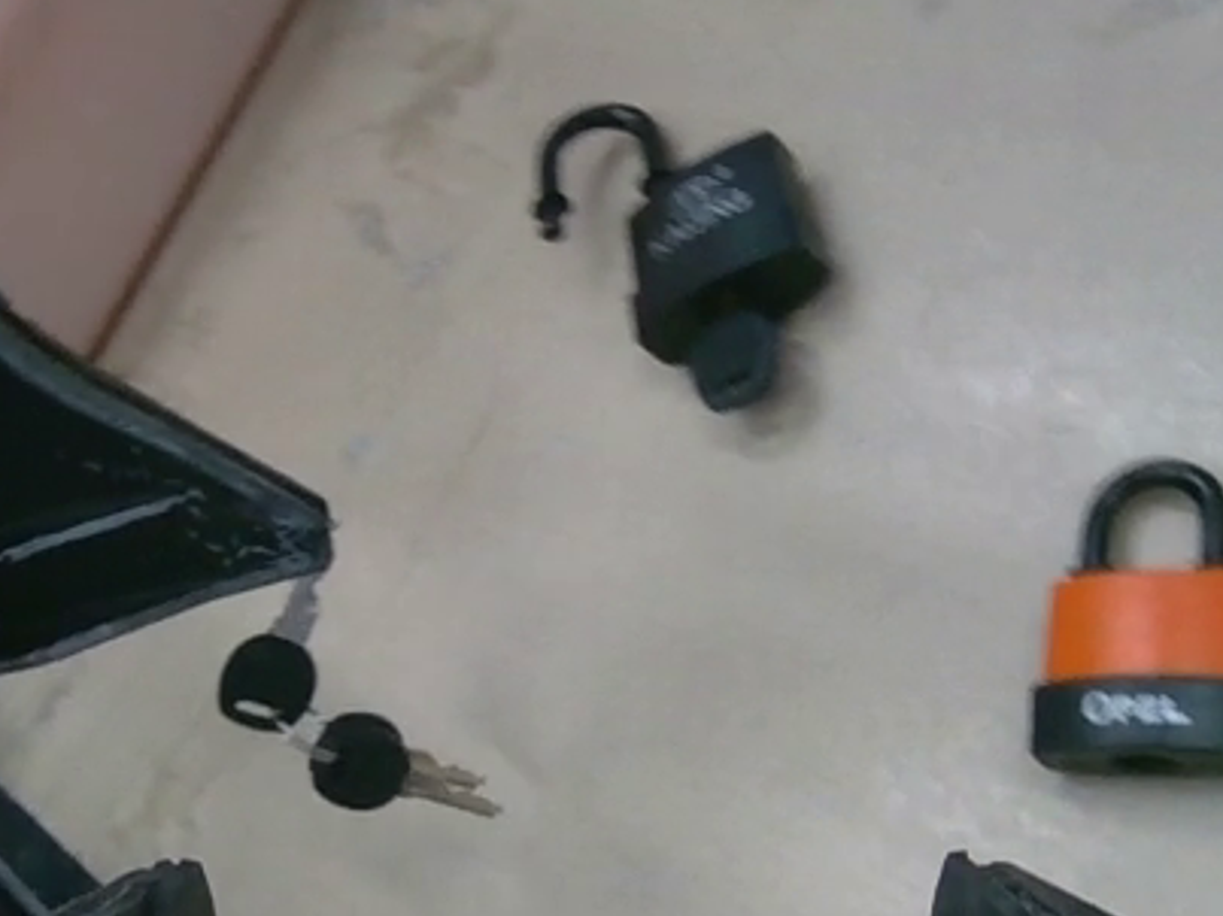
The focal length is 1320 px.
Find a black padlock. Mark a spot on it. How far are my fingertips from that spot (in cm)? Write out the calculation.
Where the fingertips would meet: at (575, 852), depth: about 14.8 cm
Black padlock: at (732, 265), depth: about 35.7 cm
Ahead = object depth - fingertip depth = 35.7 - 14.8 = 20.9 cm
Right of the fingertips: about 4.0 cm
Down from the fingertips: about -12.2 cm
Straight-line distance = sqrt(ahead^2 + right^2 + down^2) = sqrt(20.9^2 + 4.0^2 + (-12.2)^2) = 24.5 cm
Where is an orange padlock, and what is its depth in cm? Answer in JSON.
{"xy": [1142, 699], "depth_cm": 27.3}
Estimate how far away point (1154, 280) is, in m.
0.322
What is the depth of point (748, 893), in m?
0.336
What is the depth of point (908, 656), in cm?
33.0
